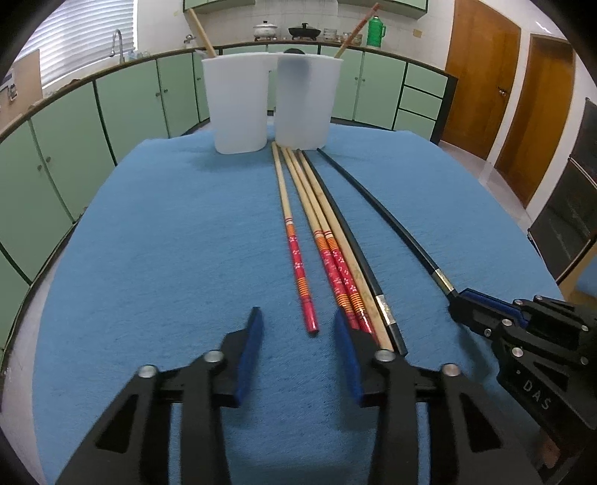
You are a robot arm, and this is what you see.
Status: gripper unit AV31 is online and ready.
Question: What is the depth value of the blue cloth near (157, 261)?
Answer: 5.7 inches.

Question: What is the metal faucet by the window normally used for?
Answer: It is used to run water at the sink.

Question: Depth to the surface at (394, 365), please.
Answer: 2.8 inches.

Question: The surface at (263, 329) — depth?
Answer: 4.7 inches.

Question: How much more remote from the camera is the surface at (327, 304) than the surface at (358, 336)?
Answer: 1.6 inches.

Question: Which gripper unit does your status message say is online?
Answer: AV31

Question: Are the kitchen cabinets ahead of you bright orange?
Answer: No, they're light green.

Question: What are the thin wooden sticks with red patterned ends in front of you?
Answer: Chopsticks

